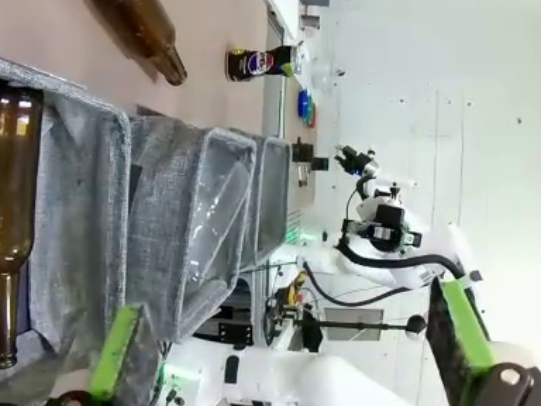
**Question:** Given the Bottle basket at (93, 176) and the spot at pixel (516, 279), return the one closer to the camera.
**Answer:** the Bottle basket at (93, 176)

**Question:** the spot at pixel (488, 58) further from lens than the spot at pixel (264, 35)
(Y/N)
**Answer:** Y

**Question:** Is the spot at pixel (2, 264) out past 40 cm from the camera? (Y/N)
**Answer:** N

**Question:** Camera-to-spot at pixel (458, 38) range, in cm? Round it.
**Answer:** 352 cm

**Question:** Tell me how far into the scene the spot at pixel (469, 167) sits, measured from the camera. Report lengths in cm. Round it.
**Answer:** 362 cm

**Question:** Work out how far the spot at pixel (359, 47) is from the camera's viewpoint. Report lengths in cm. Round it.
**Answer:** 367 cm

